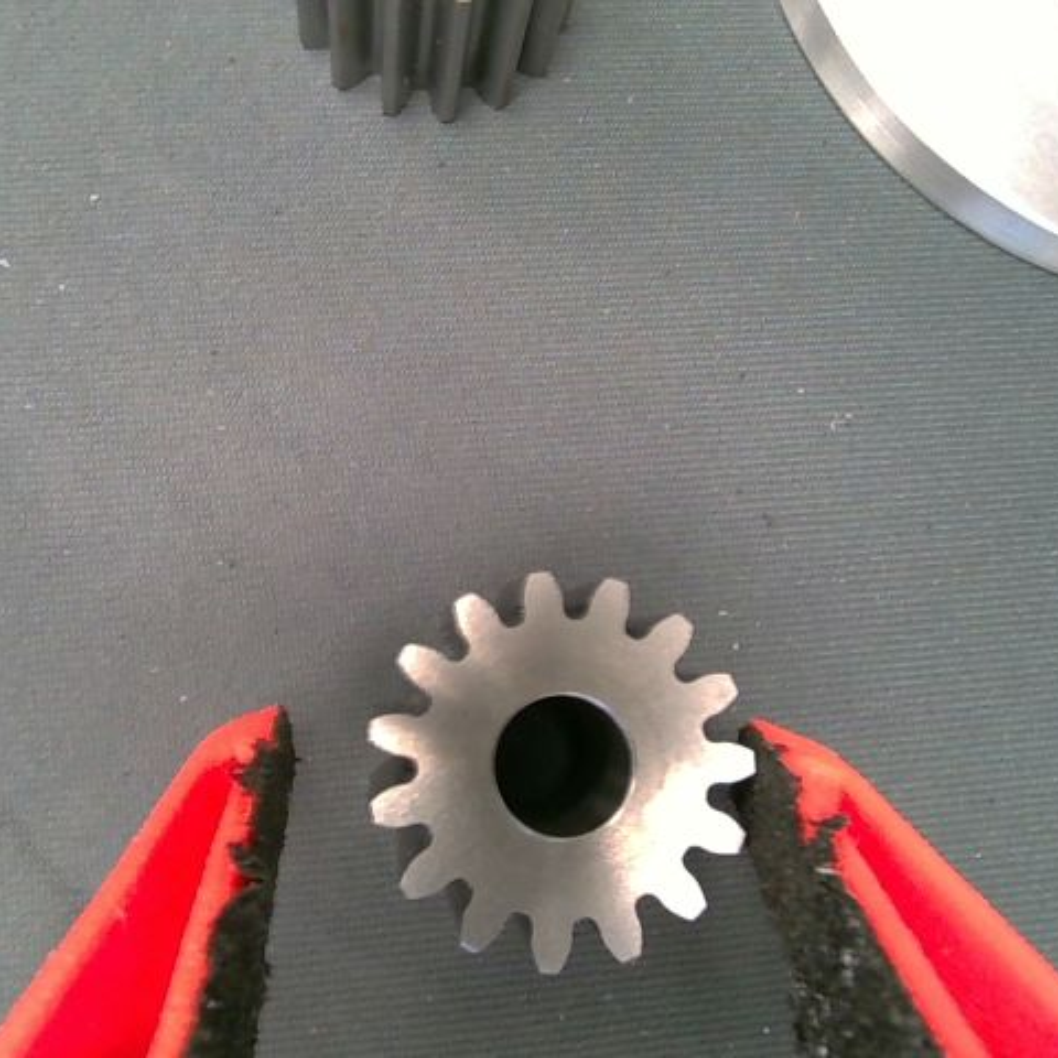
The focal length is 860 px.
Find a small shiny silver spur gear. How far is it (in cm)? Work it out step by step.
Position in the image: (563, 768)
Endpoints: (375, 820), (706, 735)
Size in the image = sqrt((706 - 375)^2 + (820 - 735)^2) = 342 px
Physical size ≈ 3.5 cm
Depth = focal length * physical size / size in the image = 860 * 3.5 / 342 = 8.8 cm
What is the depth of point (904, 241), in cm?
13.0
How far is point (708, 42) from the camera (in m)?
0.132
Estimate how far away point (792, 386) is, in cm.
12.5
